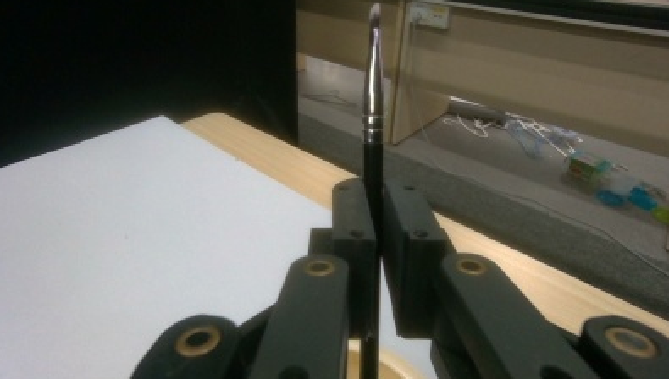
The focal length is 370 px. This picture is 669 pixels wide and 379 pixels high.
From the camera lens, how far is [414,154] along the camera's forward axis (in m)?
1.61

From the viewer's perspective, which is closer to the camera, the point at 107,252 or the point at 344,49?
the point at 107,252

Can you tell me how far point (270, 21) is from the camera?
1.15 metres

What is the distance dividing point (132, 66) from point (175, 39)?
0.449ft

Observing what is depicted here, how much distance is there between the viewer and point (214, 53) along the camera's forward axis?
1031 mm

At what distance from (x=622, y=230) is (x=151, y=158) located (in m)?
1.45

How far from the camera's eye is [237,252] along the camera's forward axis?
0.33 m

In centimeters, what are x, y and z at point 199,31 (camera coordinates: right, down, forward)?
(-35.8, -41.8, 96.3)

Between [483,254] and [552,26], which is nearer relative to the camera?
[483,254]

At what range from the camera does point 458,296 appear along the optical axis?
65 mm

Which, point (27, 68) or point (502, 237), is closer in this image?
point (27, 68)

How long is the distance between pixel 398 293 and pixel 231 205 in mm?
328

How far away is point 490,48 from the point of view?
1.18 meters

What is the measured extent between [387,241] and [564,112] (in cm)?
123.4

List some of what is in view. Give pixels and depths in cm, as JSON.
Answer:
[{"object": "brush", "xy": [371, 109], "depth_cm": 9.8}]

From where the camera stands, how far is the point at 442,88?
1383 millimetres

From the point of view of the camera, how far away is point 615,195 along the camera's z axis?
136.6 centimetres

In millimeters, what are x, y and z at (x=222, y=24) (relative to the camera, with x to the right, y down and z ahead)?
(-314, -464, 1025)
